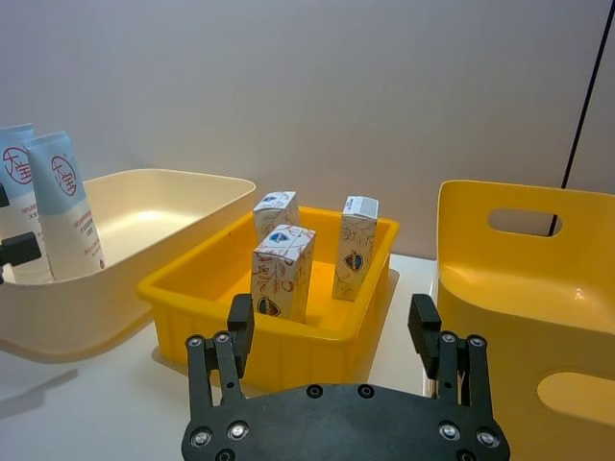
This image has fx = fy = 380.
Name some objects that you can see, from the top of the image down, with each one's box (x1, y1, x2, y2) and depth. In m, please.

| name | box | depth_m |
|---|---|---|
| blue white squeeze tube | [0, 124, 52, 284] | 0.379 |
| blue white squeeze tube | [24, 132, 105, 280] | 0.369 |
| cream plastic bin | [0, 169, 256, 361] | 0.624 |
| yellow plastic bin | [437, 181, 615, 460] | 0.419 |
| white patterned box | [253, 191, 300, 242] | 0.380 |
| white patterned box | [332, 196, 379, 301] | 0.372 |
| yellow plastic bin | [138, 207, 399, 391] | 0.244 |
| white patterned box | [251, 225, 315, 323] | 0.285 |

